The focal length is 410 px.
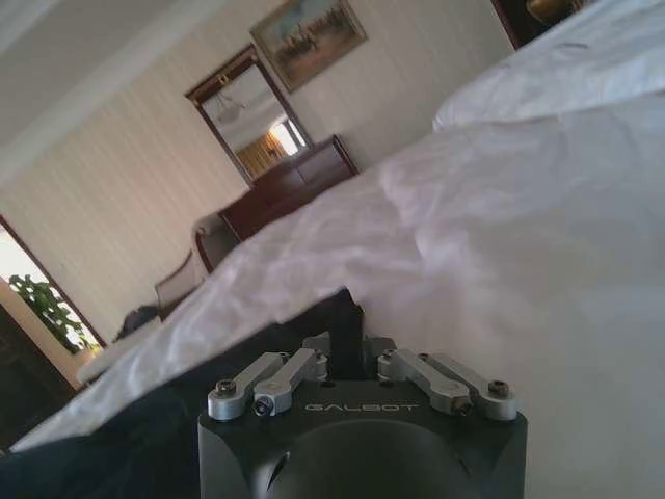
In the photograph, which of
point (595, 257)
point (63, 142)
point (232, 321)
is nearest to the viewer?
point (595, 257)

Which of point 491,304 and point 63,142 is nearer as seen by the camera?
point 491,304

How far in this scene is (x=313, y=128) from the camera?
3.61 meters

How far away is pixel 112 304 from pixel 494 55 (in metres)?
4.31

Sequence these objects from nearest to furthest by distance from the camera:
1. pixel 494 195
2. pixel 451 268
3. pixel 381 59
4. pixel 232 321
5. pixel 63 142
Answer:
pixel 451 268, pixel 494 195, pixel 232 321, pixel 381 59, pixel 63 142

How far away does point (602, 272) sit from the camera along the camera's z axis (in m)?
0.23

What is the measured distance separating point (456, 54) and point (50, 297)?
16.838ft

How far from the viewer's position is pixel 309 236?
87.8 centimetres

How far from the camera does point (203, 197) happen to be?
3.86 metres

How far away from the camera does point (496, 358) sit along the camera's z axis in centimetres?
22.5

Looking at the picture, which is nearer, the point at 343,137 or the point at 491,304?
the point at 491,304

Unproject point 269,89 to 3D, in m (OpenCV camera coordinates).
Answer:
(-0.513, -1.406, 3.519)

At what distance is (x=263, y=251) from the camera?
1.07 meters

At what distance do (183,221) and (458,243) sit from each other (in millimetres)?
3906

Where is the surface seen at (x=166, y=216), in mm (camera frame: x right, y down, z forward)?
(-1574, -345, 3946)

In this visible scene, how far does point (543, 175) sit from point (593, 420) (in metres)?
0.27

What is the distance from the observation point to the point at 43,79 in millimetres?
3184

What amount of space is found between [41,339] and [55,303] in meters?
0.44

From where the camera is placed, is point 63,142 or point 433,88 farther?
point 63,142

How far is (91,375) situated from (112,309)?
2.853 feet

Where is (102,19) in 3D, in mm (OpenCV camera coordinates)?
(-1664, -1711, 2965)

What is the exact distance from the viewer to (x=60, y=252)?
13.591 feet

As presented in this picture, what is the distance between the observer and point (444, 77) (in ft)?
11.15
